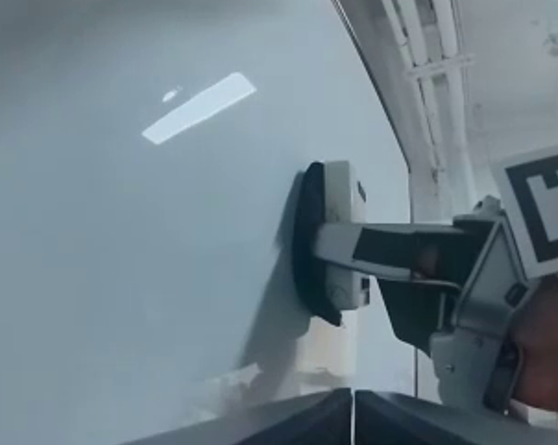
Let me know the depth of the spot at pixel <501, 120>. I need it in cm.
Answer:
The camera sees the spot at pixel <501, 120> at a depth of 200.1 cm.
Between the spot at pixel <322, 111> and the spot at pixel <145, 292>, how far is it in cm?
Answer:
As the crow flies, the spot at pixel <145, 292> to the spot at pixel <322, 111> is 23.4 cm.
For this image, determine the depth of the spot at pixel <322, 111>. I need it in cm.
Answer:
The distance between the lens and the spot at pixel <322, 111> is 27.3 cm.
Check whether the distance from the camera to the spot at pixel <180, 115> is below 30 cm.
Answer:
yes
How far does the spot at pixel <557, 108> lie from the point of view of this shot in cm?
Answer:
In camera coordinates, the spot at pixel <557, 108> has a depth of 168.9 cm.
From the camera, how far is the spot at pixel <485, 122> in cm?
Answer:
The spot at pixel <485, 122> has a depth from the camera of 208.4 cm.
I want the one farther from the camera, the spot at pixel <145, 292> or the spot at pixel <302, 60>.
Answer:
Comparing the spot at pixel <302, 60> and the spot at pixel <145, 292>, the more distant object is the spot at pixel <302, 60>.
